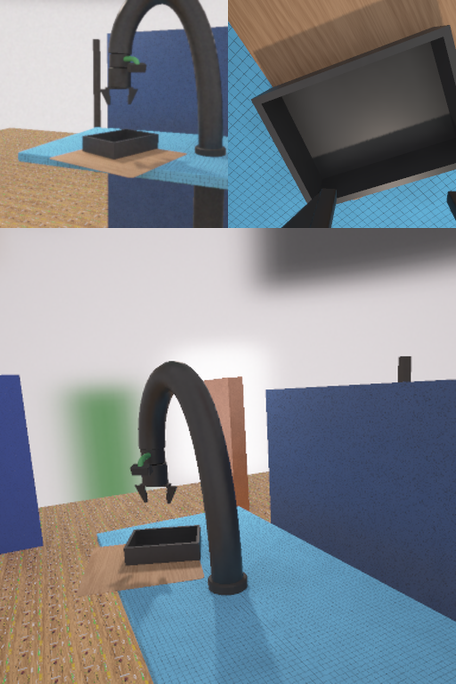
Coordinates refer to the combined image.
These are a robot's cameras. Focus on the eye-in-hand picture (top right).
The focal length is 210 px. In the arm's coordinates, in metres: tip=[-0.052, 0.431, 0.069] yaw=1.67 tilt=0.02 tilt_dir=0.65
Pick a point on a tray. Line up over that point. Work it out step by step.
Tray: at (374, 118)
Spot straight below the gripper: (377, 109)
Offset right in the image ≈ -0.003 m
Offset up in the image ≈ -0.012 m
Image right, in the arm's axes = (cos(yaw), sin(yaw)) = (cos(1.67), sin(1.67)) = (-0.099, 0.995)
Image up, in the arm's axes = (-sin(yaw), cos(yaw)) = (-0.995, -0.099)
Move = offset right * image right + offset up * image up = -0.003 * (-0.099, 0.995) + (-0.012) * (-0.995, -0.099) = (0.012, -0.002) m
Target = tip + move = (-0.052, 0.431) + (0.012, -0.002) = (-0.040, 0.429) m
Length of the move = sqrt(0.012^2 + (-0.002)^2) = 0.012 m
Lined up before the move (within 0.02 m)? 0.012 < 0.02, so yes
